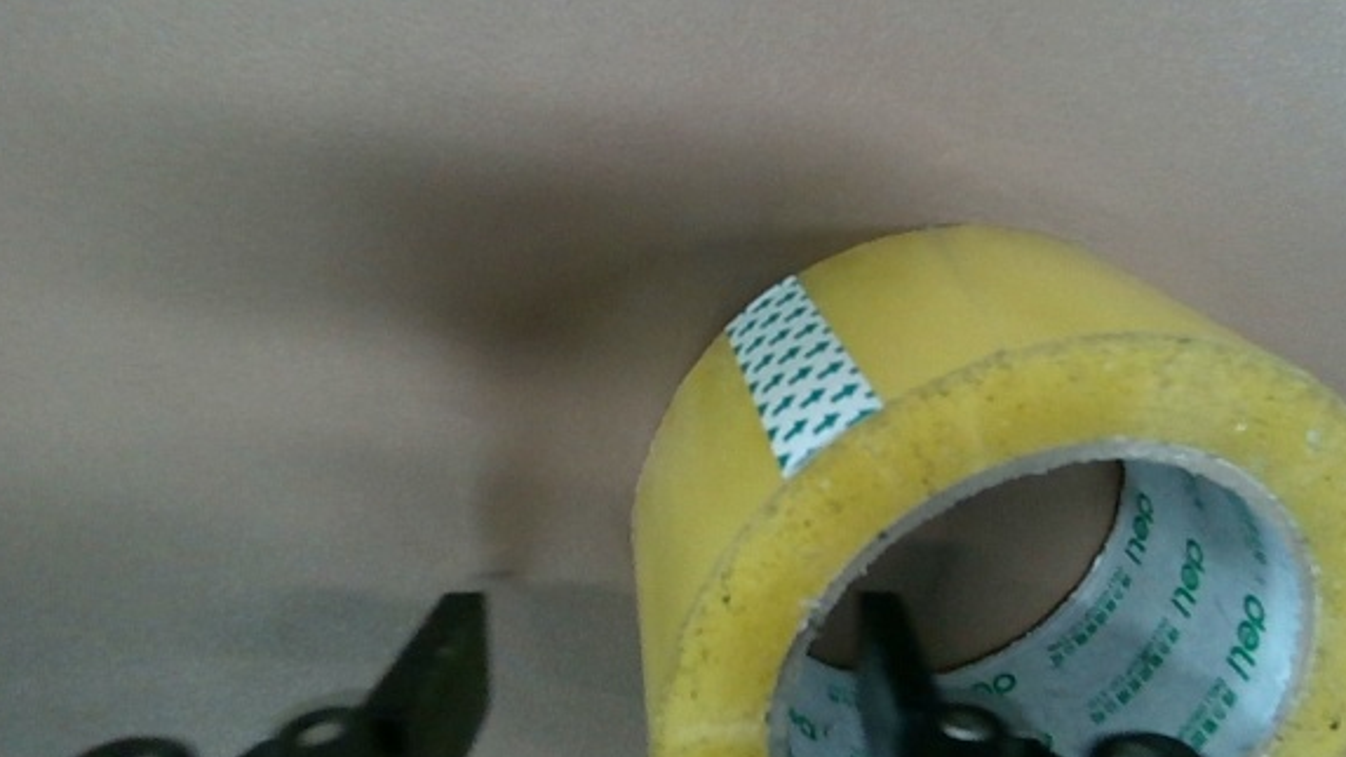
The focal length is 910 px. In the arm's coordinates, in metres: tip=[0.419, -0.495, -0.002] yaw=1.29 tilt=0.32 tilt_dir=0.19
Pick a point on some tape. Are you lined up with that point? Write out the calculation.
Tape: at (1001, 398)
Spot straight below the gripper: (671, 634)
Offset right in the picture ≈ 0.038 m
Offset up in the picture ≈ 0.066 m
Picture right, in the arm's axes = (cos(yaw), sin(yaw)) = (cos(1.29), sin(1.29)) = (0.277, 0.961)
Picture up, in the arm's axes = (-sin(yaw), cos(yaw)) = (-0.961, 0.277)
Move = offset right × picture right + offset up × picture up = 0.038 × (0.277, 0.961) + 0.066 × (-0.961, 0.277) = (-0.053, 0.055) m
New position = tip + move = (0.419, -0.495) + (-0.053, 0.055) = (0.366, -0.440) m
Length of the move = √((-0.053)² + 0.055²) = 0.076 m
Lined up (within 0.02 m)? 0.076 ≥ 0.02, so no
